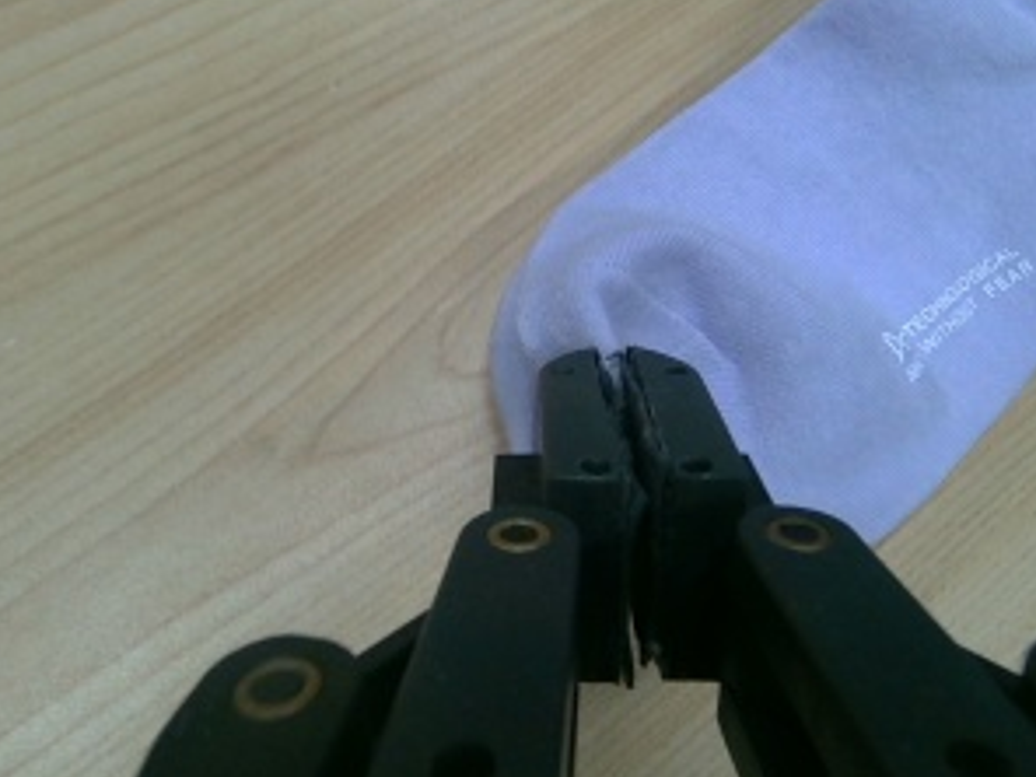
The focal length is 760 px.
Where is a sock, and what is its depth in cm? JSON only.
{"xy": [988, 141], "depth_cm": 16.2}
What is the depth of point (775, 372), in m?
0.12
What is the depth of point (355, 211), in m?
0.15
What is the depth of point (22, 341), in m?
0.13
